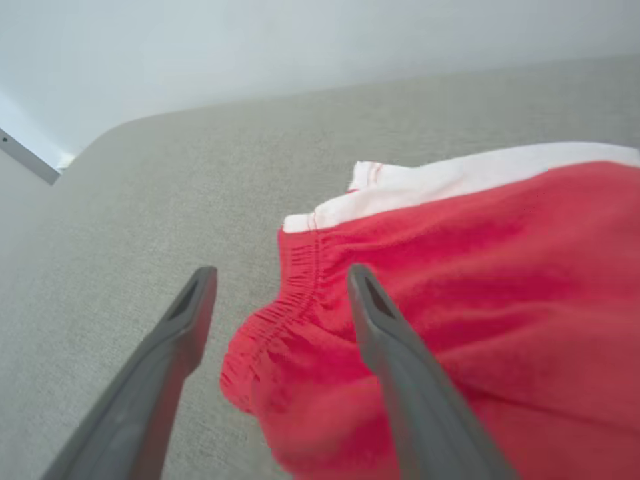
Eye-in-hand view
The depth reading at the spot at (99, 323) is 0.241 m.
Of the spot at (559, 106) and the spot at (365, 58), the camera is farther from the spot at (365, 58).
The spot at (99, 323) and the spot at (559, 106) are 0.361 m apart.
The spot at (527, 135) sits 0.213 m from the camera.
